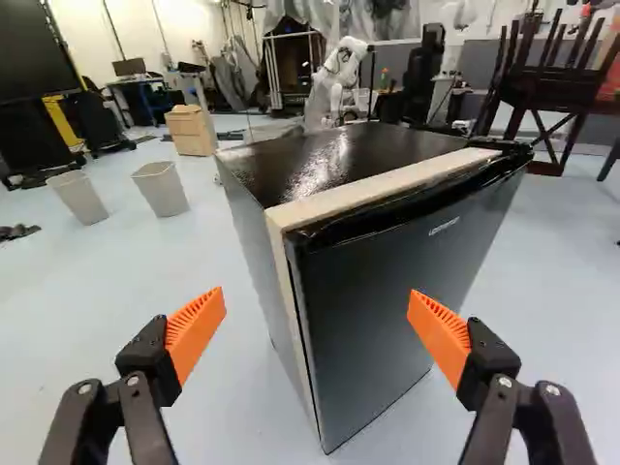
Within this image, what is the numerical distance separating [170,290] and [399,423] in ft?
4.013

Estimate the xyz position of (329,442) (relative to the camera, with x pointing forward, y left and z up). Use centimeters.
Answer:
(60.9, -2.4, -53.2)

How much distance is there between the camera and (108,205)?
2.143 metres

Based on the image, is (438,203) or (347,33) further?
(347,33)

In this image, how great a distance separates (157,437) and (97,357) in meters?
1.305

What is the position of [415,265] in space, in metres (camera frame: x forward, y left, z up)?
(0.357, -0.146, -0.035)

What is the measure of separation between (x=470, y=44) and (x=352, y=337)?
148.45 inches

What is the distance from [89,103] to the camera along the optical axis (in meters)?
3.288

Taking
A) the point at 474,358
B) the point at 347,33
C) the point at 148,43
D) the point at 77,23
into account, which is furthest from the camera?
the point at 148,43

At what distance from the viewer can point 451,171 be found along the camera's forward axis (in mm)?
339

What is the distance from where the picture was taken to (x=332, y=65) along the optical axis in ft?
6.635

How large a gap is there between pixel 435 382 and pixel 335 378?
602mm

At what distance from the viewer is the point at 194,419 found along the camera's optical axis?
0.757 m

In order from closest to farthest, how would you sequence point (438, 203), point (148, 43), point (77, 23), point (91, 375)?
point (438, 203)
point (91, 375)
point (77, 23)
point (148, 43)

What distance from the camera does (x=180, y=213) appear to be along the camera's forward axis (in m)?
1.953

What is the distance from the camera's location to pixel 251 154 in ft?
1.480

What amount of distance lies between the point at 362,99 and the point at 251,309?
7.401ft

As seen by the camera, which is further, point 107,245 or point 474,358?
point 107,245

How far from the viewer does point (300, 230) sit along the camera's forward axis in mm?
238

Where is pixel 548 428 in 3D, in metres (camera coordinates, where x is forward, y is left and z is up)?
(0.086, -0.089, -0.073)

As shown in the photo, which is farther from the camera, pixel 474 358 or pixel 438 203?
pixel 438 203

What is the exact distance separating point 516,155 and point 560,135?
11.995 ft

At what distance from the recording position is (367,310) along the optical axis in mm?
349
